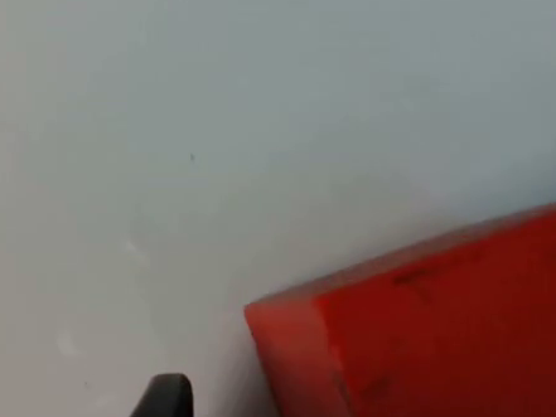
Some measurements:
### Pixel (10, 161): more than 23 cm from the lens or not? True or false?
False.

### Find the distance between pixel (100, 232) and pixel (211, 260).
Roughly 2.3 cm.

### Range to pixel (211, 260)?
Roughly 15.4 cm.

### What is the depth value of pixel (428, 30)?
Roughly 17.2 cm.

